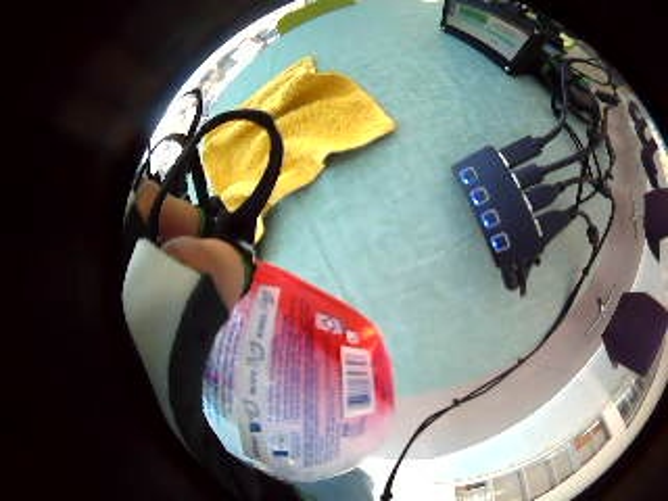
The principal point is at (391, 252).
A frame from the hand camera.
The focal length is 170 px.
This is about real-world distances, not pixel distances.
Kindly provide the distance between pixel (489, 339) and pixel (303, 140).
About 11.2 inches.
Kindly provide the distance between pixel (487, 149) and pixel (499, 322).
About 6.5 inches.
Kindly provide the distance between pixel (508, 124) and pixel (485, 188).
About 3.9 inches.
How much distance separates the camera from pixel (508, 124)?
About 4.6 inches.
If I'm looking through this camera, how far away is pixel (303, 140)?
About 5.2 inches.
